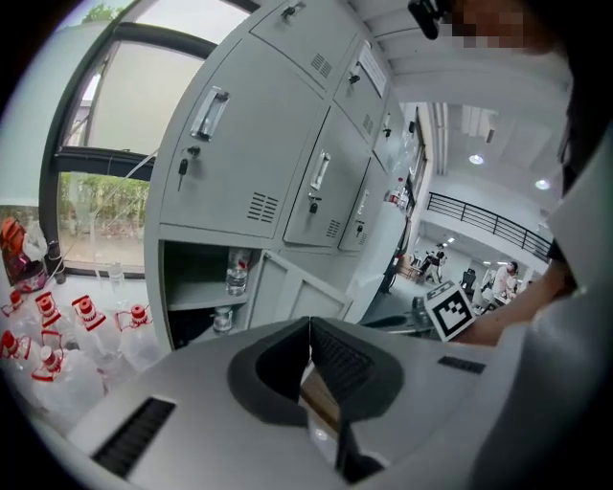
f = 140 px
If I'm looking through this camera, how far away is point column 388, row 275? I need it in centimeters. 214.0 cm
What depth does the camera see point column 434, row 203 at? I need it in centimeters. 429.6 cm
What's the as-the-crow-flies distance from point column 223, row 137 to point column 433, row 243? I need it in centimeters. 616.2 cm
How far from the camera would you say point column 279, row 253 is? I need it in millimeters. 415 mm
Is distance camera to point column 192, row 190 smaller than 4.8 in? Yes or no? No
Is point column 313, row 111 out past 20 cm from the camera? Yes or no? Yes
